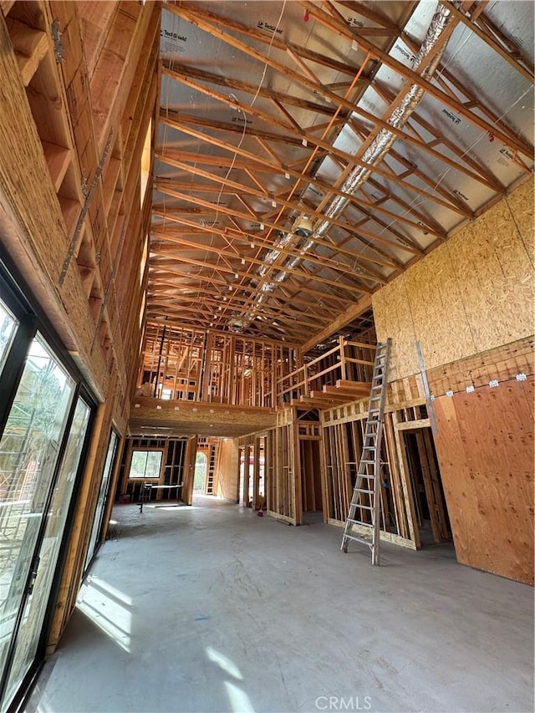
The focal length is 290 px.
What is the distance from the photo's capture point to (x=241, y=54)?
341cm

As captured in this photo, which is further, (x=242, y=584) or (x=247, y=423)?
(x=247, y=423)

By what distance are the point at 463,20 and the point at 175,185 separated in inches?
156

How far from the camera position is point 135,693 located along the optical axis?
1.98 meters

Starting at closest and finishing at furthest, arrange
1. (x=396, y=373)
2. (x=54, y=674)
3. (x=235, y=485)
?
(x=54, y=674) → (x=396, y=373) → (x=235, y=485)

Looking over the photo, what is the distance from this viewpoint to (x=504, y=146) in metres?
4.18

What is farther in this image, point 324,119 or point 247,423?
point 247,423

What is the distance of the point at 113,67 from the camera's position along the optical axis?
1774mm

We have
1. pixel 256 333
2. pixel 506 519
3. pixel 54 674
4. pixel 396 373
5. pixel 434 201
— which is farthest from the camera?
pixel 256 333

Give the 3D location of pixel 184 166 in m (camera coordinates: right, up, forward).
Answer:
(-1.19, 2.73, 4.20)

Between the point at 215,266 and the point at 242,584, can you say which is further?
the point at 215,266

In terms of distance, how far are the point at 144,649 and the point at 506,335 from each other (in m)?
5.74

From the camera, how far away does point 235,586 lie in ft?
12.1

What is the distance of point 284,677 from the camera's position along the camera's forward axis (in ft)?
6.98

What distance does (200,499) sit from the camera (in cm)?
1384

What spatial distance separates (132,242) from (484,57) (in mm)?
4673

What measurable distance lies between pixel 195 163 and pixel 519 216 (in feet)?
16.9

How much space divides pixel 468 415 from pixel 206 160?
5743 mm

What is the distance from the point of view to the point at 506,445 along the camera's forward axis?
4195mm

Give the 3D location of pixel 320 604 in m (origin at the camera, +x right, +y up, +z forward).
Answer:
(0.58, -2.72, 3.21)

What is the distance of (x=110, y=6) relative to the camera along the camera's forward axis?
158 cm

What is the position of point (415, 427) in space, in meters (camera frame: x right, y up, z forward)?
(2.83, -1.36, 5.59)

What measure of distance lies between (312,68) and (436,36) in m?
1.41
